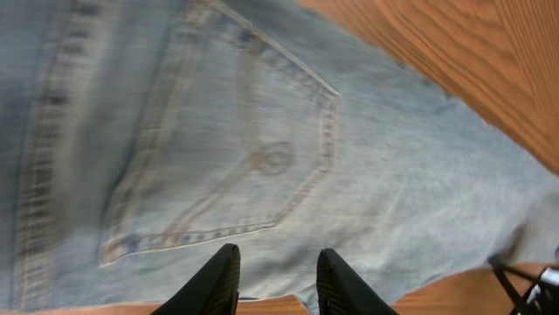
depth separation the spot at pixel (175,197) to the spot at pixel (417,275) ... 195 millimetres
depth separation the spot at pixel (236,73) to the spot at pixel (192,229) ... 33 millimetres
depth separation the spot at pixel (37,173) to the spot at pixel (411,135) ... 115 millimetres
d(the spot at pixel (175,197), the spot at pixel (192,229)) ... 32 millimetres
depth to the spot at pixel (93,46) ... 144 millimetres
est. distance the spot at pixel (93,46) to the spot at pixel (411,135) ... 258 millimetres
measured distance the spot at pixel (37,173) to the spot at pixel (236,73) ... 126 millimetres
